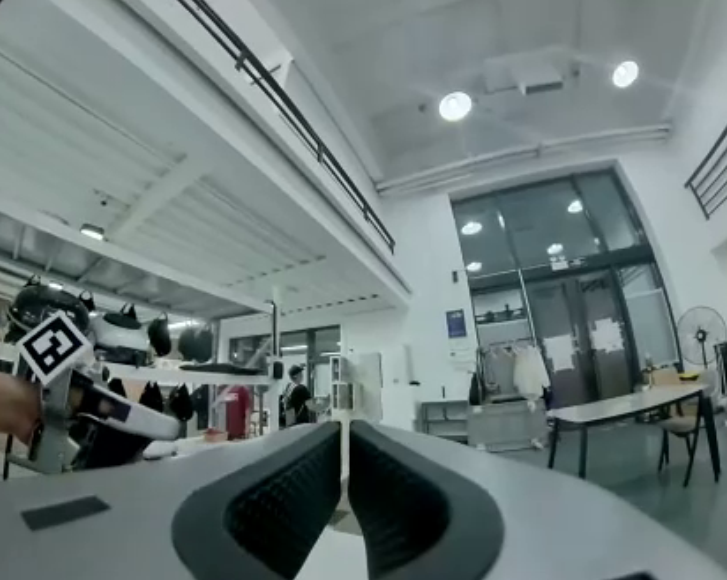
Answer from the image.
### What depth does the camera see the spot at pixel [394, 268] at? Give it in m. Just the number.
3.71

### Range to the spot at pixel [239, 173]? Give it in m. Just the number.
1.51

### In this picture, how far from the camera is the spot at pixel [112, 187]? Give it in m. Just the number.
1.65

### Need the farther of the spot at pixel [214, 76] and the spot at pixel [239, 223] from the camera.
spot at pixel [239, 223]

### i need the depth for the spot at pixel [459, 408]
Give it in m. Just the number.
3.65

